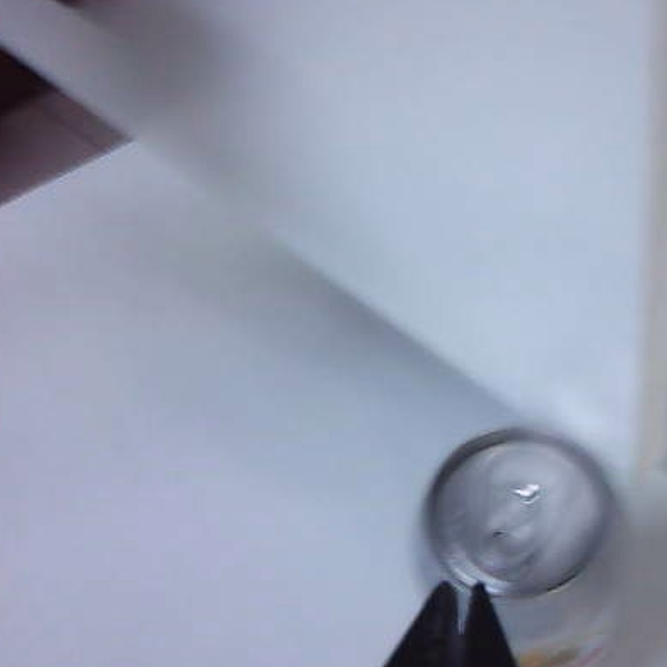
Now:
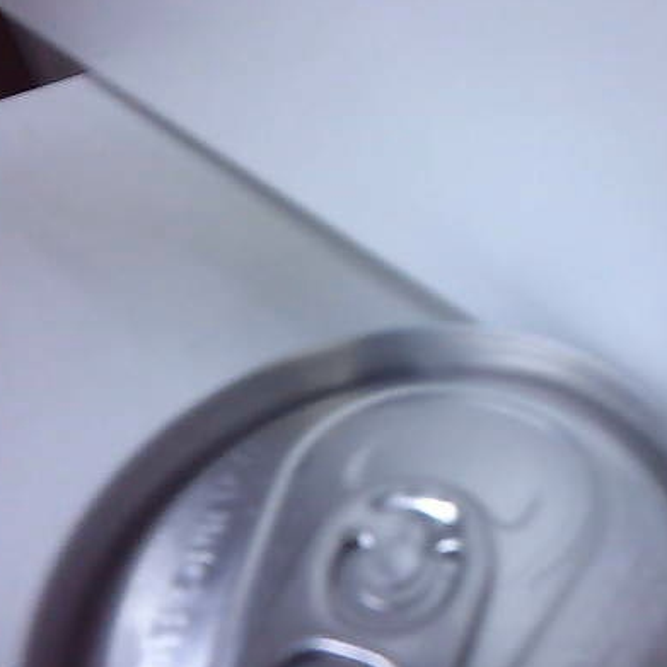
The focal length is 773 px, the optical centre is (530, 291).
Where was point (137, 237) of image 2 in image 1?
[254, 276]
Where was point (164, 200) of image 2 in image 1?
[264, 244]
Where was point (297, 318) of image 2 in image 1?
[378, 336]
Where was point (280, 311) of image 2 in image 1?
[366, 332]
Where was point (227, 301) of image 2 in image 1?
[329, 325]
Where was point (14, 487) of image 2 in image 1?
[235, 455]
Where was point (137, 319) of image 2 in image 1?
[274, 341]
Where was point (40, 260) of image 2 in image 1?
[192, 297]
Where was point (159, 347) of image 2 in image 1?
[295, 360]
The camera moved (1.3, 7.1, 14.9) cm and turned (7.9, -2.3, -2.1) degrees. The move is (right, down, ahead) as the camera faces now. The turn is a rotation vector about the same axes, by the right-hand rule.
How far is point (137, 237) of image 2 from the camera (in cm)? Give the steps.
Same point in image 1: (254, 276)
Lens distortion: small
With the camera's turn undone = (254, 276) rotated by (-7.9, 2.3, 2.1) degrees = (286, 373)
Shift in x = 286 - 137 = 149 px
Pixels from centre = 286 - 530 = -244 px
Depth = (focal length · move right - pixels from centre · move ahead) / shift = (773 · 1.3 - (-244) · 14.9) / 149 = (1004.9 - (-3635.6)) / 149 = 4640.5 / 149 = 31.1 cm
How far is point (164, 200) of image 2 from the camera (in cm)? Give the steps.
Same point in image 1: (264, 244)
Lens distortion: small
With the camera's turn undone = (264, 244) rotated by (-7.9, 2.3, 2.1) degrees = (298, 342)
Shift in y = 342 - 200 = 142 px
Pixels from centre = 342 - 291 = 51 px
Depth = (focal length · move down - pixels from centre · move ahead) / shift = (773 · 7.1 - 51 · 14.9) / 142 = (5488.3 - 759.9) / 142 = 4728.4 / 142 = 33.3 cm
